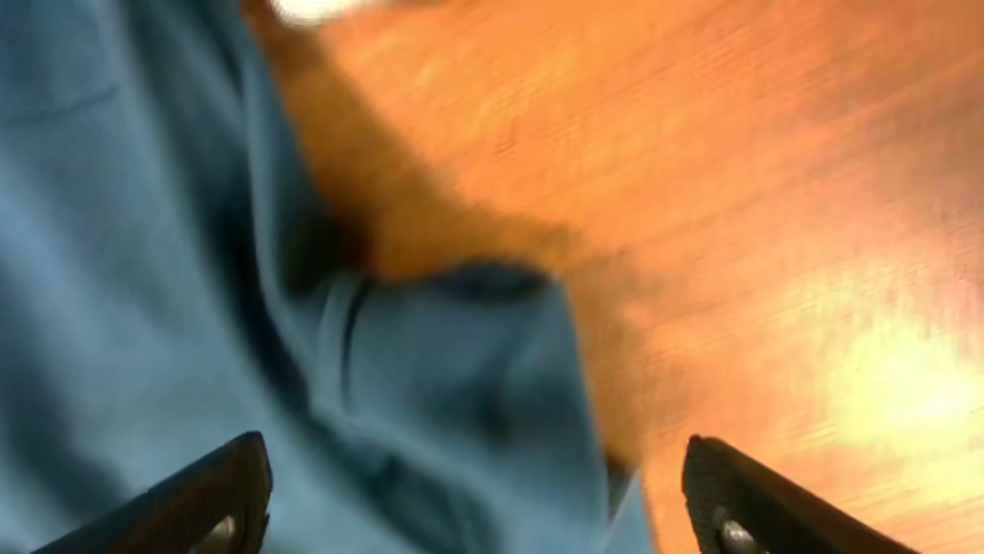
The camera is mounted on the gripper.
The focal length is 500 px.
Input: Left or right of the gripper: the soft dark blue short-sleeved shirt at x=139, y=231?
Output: Left for the soft dark blue short-sleeved shirt at x=139, y=231.
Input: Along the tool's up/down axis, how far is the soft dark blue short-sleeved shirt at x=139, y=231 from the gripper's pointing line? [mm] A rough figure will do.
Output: Target offset 12 mm up.
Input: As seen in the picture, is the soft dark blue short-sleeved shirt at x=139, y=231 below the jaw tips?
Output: No.
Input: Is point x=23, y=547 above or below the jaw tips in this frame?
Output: Point x=23, y=547 appears below the jaw tips in the frame.
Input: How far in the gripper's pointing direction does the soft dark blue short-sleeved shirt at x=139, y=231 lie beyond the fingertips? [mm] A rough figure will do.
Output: Still 96 mm.
